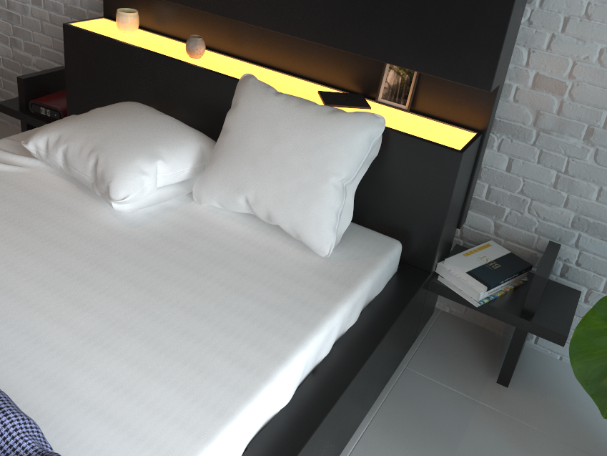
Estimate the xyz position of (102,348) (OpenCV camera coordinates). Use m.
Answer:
(-0.45, 0.27, 1.46)

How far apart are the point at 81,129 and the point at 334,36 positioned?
876 mm

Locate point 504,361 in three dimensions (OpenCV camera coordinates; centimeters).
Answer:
(67, 44, 211)

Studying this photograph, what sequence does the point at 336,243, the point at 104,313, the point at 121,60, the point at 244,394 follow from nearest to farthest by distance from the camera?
the point at 244,394
the point at 104,313
the point at 336,243
the point at 121,60

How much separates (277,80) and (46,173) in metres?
0.83

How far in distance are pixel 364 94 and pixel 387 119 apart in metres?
0.21

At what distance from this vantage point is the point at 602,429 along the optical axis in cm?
203

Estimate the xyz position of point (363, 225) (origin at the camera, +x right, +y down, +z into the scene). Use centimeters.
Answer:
(20, -1, 213)

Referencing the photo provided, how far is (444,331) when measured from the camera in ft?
7.73

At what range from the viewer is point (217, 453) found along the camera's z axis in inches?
50.3

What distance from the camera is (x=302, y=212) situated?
1838mm

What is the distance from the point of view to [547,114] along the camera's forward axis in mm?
1967

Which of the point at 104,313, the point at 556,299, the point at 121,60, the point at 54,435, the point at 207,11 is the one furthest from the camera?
the point at 121,60

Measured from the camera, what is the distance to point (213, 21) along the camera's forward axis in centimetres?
237

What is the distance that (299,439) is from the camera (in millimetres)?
1443

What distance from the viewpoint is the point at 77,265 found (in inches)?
67.3

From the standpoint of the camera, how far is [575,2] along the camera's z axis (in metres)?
1.79

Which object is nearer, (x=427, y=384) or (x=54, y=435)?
(x=54, y=435)

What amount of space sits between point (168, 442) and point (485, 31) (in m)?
1.36

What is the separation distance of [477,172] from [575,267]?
18.1 inches

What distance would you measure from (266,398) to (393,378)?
0.81 meters

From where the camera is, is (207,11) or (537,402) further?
(207,11)

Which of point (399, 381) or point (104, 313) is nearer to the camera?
point (104, 313)
